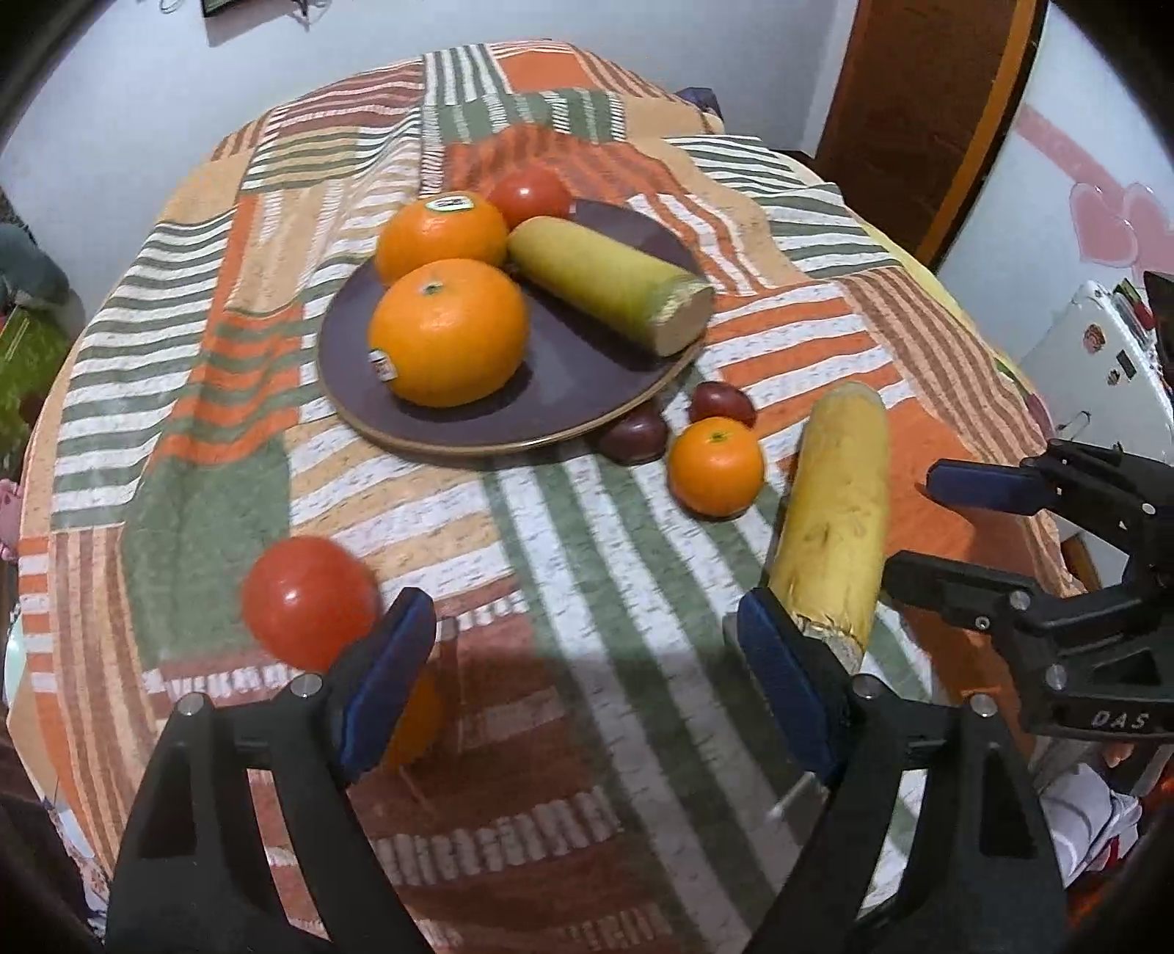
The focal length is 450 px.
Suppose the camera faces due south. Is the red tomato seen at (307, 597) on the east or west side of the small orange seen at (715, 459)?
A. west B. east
B
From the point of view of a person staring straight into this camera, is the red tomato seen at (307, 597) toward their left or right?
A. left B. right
B
